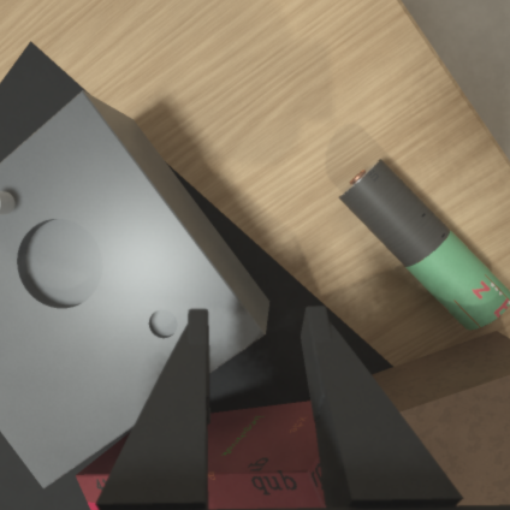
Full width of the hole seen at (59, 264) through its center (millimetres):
30
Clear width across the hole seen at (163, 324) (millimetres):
9
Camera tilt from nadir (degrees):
6
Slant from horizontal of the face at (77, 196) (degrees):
0
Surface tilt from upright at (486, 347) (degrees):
0
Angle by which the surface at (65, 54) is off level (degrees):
0
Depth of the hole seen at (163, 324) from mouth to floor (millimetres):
3
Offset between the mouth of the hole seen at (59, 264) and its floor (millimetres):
6
